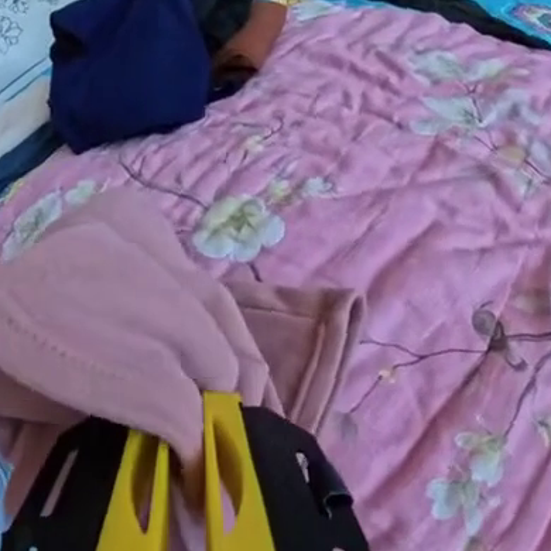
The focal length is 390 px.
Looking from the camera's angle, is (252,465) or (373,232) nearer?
(252,465)

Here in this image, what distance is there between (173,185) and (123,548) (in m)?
0.417

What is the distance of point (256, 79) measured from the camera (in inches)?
22.29

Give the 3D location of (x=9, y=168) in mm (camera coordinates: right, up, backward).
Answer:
(-443, 215, -594)

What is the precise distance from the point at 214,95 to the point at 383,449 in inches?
20.02

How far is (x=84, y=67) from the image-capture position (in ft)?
1.607

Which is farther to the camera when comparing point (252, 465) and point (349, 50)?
point (349, 50)

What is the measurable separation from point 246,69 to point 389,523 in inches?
22.31

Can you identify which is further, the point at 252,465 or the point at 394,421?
the point at 394,421

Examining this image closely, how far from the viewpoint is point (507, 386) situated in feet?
0.806

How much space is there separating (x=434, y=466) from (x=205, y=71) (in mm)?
528

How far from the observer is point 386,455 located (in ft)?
0.755

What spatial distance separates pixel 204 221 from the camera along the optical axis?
15.33 inches

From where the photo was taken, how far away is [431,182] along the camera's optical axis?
37.8 cm

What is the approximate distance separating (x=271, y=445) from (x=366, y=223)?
287 mm

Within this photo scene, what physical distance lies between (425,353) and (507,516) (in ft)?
0.393

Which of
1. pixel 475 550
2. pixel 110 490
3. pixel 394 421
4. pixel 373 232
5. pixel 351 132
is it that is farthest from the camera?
pixel 351 132

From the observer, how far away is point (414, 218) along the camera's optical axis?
35.1 cm

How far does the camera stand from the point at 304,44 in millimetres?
611

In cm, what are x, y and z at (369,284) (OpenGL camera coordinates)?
(7.3, -0.5, -31.3)

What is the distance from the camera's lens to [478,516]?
0.647ft

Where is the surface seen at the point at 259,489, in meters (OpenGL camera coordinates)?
(-0.002, -0.045, -0.076)

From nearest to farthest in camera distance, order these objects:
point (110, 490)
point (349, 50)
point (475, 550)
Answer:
point (110, 490), point (475, 550), point (349, 50)
